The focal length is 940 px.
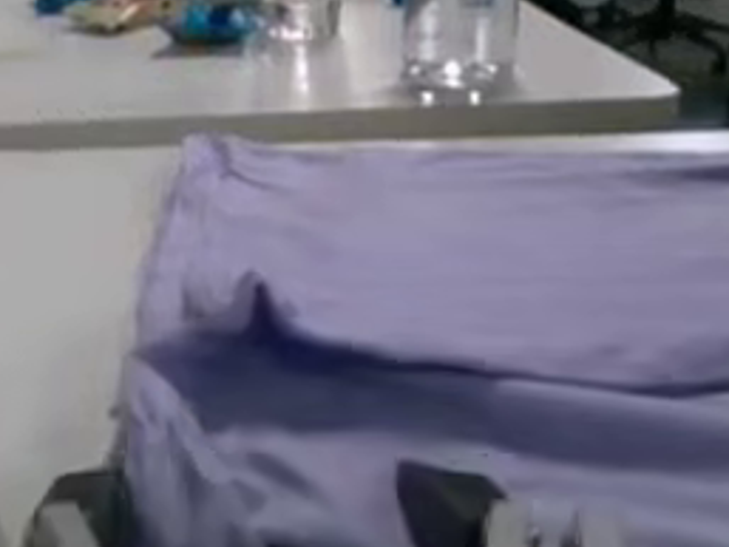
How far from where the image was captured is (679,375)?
29.0cm

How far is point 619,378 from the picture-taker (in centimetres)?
28.9

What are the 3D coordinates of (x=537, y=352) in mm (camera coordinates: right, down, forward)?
(51, 24, 294)

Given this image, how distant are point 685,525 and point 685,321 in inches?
3.71

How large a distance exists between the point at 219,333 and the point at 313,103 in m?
0.28

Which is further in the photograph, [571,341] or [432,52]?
[432,52]

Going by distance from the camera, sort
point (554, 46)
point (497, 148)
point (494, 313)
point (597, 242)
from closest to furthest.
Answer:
1. point (494, 313)
2. point (597, 242)
3. point (497, 148)
4. point (554, 46)

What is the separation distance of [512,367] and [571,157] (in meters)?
0.18

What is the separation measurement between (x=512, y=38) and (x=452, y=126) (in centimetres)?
7.5

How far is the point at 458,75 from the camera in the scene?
1.854ft

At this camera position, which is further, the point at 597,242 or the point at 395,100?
the point at 395,100

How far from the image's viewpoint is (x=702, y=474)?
270 millimetres

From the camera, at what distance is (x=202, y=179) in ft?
1.31

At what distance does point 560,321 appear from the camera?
0.32m

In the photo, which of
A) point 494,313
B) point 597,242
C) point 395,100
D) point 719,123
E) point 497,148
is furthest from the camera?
point 719,123

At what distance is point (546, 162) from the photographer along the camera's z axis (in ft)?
1.46

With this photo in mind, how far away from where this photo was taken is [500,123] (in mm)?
543

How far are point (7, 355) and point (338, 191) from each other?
172mm

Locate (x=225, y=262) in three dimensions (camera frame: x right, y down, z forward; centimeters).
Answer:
(-5.1, -0.4, 33.7)

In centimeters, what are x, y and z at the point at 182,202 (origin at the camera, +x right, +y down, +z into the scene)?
(-7.4, -2.9, 37.3)

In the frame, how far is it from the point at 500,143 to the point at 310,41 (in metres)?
0.25

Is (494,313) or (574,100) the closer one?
(494,313)

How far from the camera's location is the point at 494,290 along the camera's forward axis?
1.106 ft
